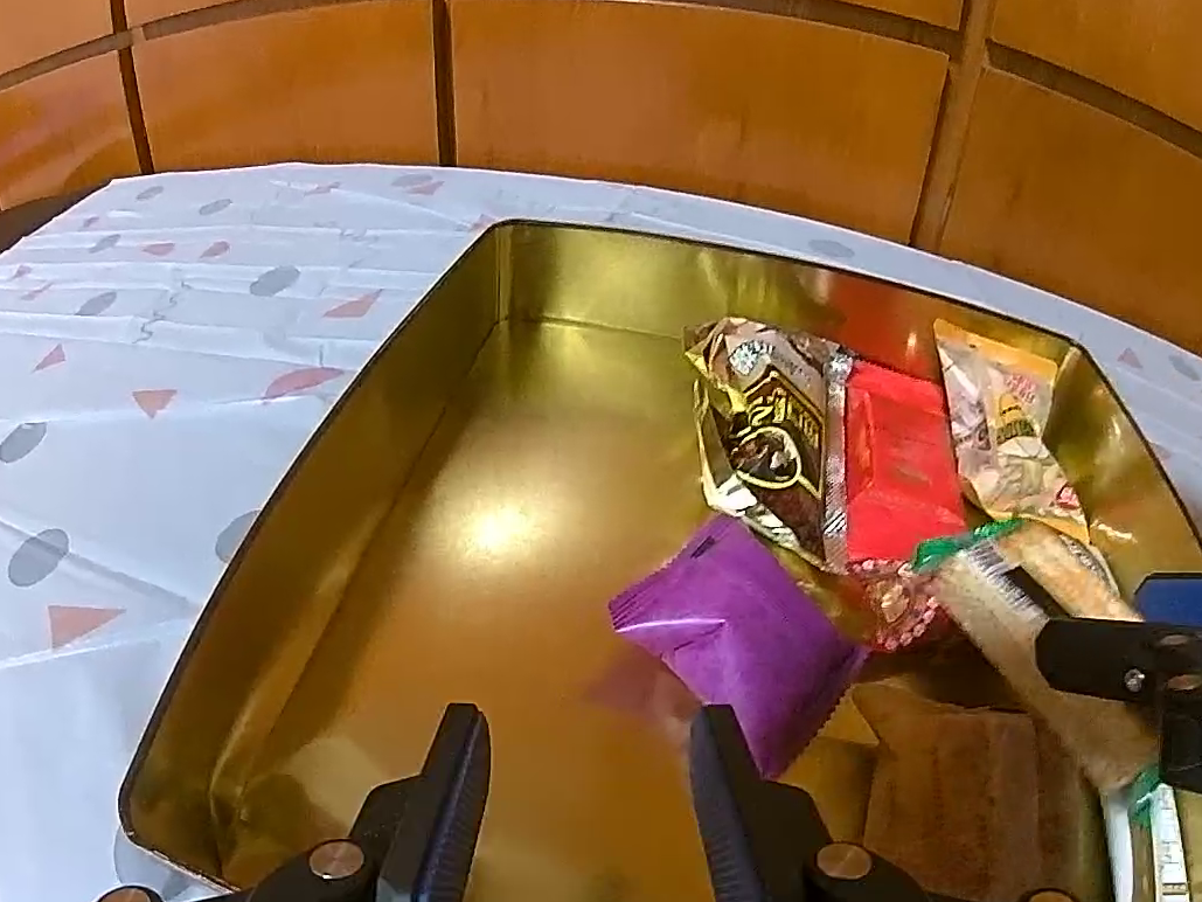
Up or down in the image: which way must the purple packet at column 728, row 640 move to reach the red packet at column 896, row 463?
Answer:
Up
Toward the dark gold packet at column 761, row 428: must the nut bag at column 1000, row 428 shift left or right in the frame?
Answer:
Left
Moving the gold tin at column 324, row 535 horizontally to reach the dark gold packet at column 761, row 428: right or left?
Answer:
Right
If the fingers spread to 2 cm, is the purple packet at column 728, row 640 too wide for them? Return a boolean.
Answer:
True
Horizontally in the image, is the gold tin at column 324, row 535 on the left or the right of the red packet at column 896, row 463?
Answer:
Left
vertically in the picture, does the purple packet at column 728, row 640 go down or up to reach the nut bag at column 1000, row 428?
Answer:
Up
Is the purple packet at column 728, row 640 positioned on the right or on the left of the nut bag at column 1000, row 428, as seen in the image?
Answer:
Left
